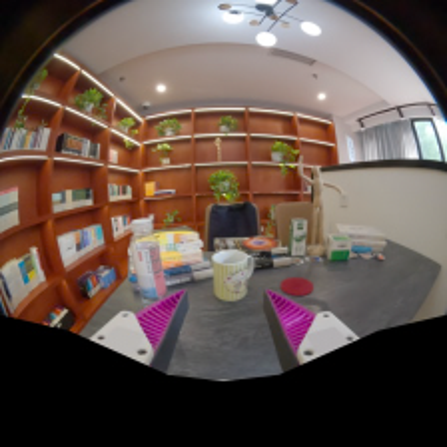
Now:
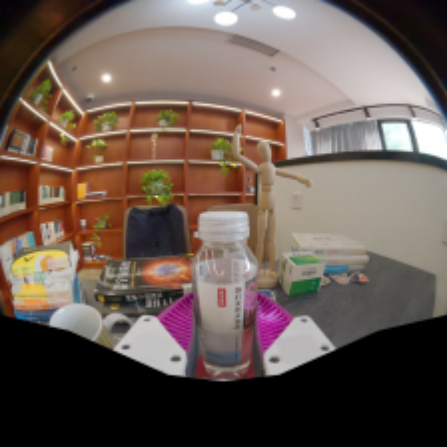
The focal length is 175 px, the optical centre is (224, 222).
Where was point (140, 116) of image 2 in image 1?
[201, 122]
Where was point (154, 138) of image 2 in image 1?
[218, 142]
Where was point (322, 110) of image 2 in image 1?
[364, 111]
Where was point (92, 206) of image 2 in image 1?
[161, 203]
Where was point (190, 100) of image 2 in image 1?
[246, 106]
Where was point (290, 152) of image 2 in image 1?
[341, 152]
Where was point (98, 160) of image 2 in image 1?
[165, 162]
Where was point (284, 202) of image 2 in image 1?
[335, 201]
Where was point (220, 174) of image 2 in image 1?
[280, 174]
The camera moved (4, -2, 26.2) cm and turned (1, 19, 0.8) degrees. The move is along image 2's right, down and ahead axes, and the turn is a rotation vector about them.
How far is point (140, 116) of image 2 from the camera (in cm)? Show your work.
Match in image 1: (201, 122)
Lens distortion: too large to triangulate
Depth ≈ 185.0 cm
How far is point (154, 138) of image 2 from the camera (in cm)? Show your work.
Match in image 1: (218, 142)
Lens distortion: too large to triangulate
Depth ≈ 194.7 cm
